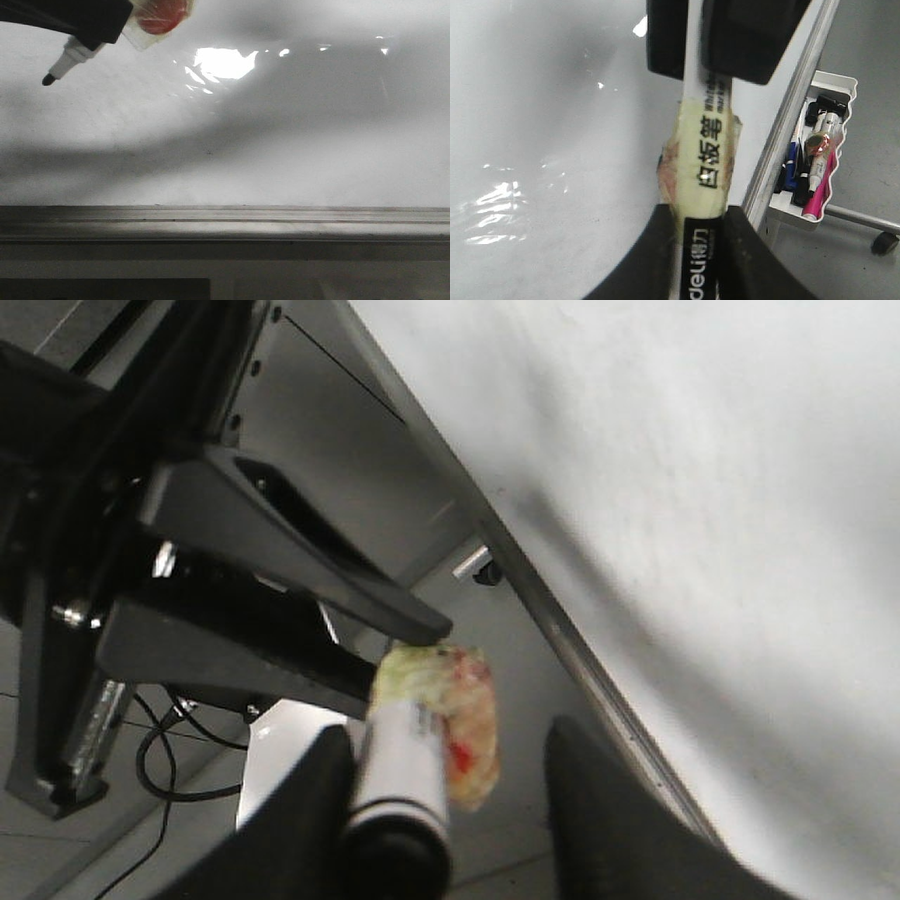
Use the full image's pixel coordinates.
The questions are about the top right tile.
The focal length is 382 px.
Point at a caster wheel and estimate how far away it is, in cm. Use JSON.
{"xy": [885, 243], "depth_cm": 104.1}
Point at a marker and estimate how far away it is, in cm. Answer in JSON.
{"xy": [702, 148], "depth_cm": 10.9}
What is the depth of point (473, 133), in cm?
17.3
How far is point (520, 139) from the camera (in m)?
0.18
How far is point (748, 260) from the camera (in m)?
0.08
